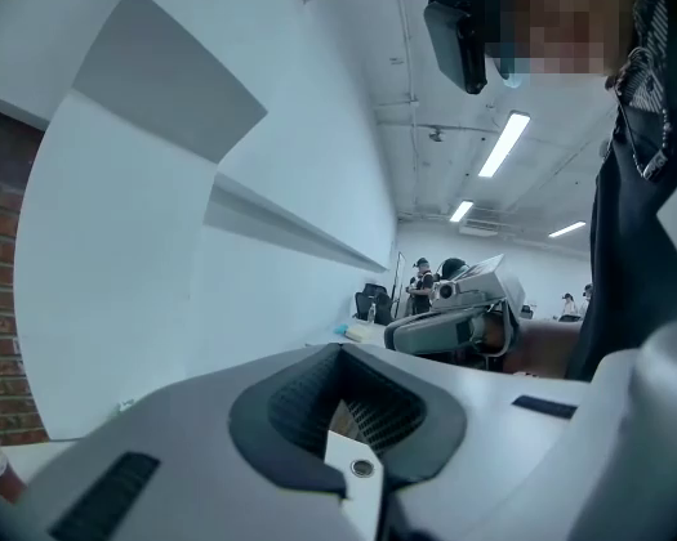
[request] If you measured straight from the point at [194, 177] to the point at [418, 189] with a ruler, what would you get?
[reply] That's roughly 349.7 cm.
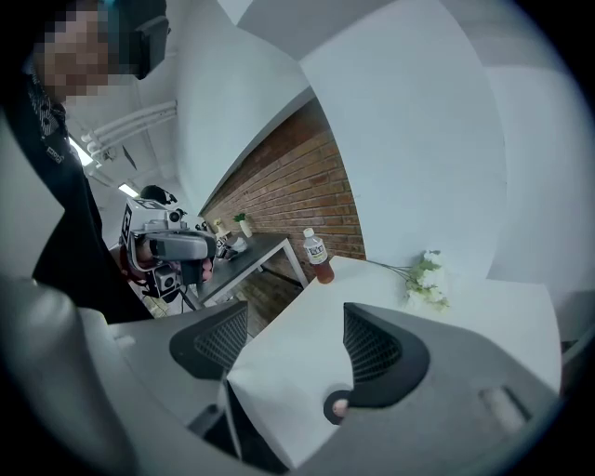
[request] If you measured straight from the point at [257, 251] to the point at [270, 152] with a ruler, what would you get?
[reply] That's roughly 66.8 cm.
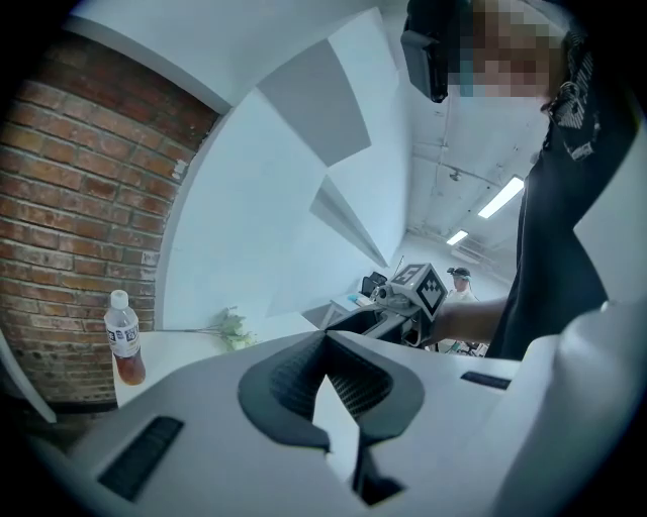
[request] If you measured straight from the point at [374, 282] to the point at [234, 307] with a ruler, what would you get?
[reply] That's roughly 185.7 cm.
